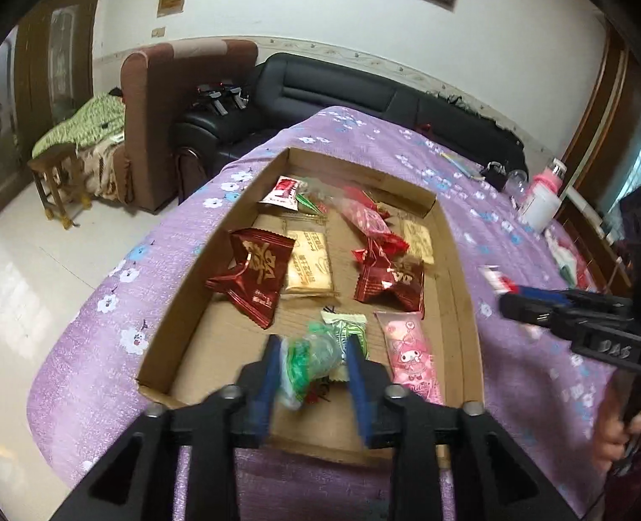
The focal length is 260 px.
**Question:** Compare the depth of the spot at pixel 377,288 and the spot at pixel 149,185. Which is farther?
1. the spot at pixel 377,288
2. the spot at pixel 149,185
**Answer:** 2.

**Question:** camera to the spot at pixel 372,247 distance pls
1. 412 mm
2. 213 mm
**Answer:** 2.

**Question:** At what distance from the camera does the spot at pixel 424,295 appear?
1. 131 mm
2. 234 mm
**Answer:** 2.

**Question:** The spot at pixel 294,187 and the spot at pixel 456,79: which is further from the camera?
1. the spot at pixel 294,187
2. the spot at pixel 456,79
**Answer:** 2.

**Question:** How far away does the spot at pixel 136,204 sit from the point where this was shot?
1. 622 mm
2. 2349 mm
3. 1209 mm
4. 320 mm
**Answer:** 3.

